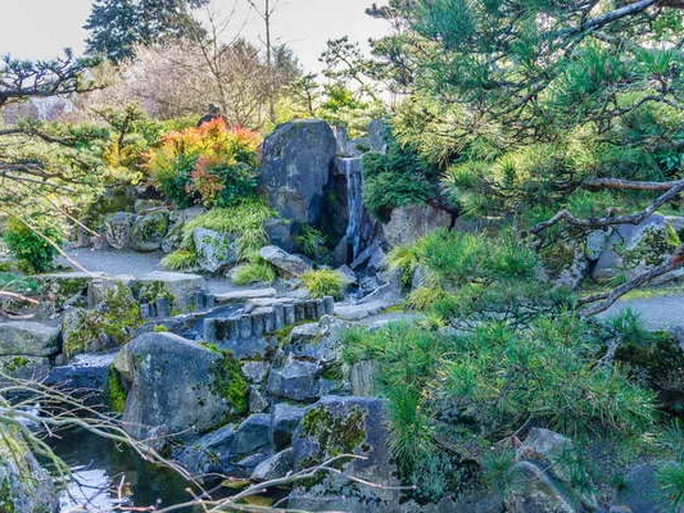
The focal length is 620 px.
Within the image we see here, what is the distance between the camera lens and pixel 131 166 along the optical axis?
12487 millimetres

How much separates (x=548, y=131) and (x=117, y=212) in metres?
10.3

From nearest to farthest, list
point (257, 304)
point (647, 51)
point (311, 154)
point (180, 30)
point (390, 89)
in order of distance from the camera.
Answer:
point (647, 51) → point (390, 89) → point (257, 304) → point (311, 154) → point (180, 30)

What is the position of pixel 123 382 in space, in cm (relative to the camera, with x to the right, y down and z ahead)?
(-229, 133, 651)

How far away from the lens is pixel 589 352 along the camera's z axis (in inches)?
143

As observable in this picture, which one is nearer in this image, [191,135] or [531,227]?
[531,227]

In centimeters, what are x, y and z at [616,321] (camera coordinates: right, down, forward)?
(152, 36, 341)

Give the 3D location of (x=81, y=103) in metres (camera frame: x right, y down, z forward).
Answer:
(-7.00, -4.12, 16.68)

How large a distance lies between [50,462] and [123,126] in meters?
5.14

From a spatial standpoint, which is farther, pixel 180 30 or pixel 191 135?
pixel 180 30

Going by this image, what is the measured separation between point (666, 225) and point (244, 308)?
4.81 metres

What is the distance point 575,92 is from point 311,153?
28.0 feet

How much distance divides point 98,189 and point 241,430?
10.2 ft

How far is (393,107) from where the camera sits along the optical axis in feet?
12.4

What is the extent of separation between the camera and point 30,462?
420 centimetres

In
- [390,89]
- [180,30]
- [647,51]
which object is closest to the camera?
[647,51]

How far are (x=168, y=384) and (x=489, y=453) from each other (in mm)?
3262

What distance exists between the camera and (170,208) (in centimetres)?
1169

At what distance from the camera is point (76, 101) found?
17.9 meters

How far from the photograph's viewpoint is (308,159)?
1075cm

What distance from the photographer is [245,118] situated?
15.6 meters

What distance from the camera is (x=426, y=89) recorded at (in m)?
3.20

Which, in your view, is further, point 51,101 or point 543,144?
point 51,101
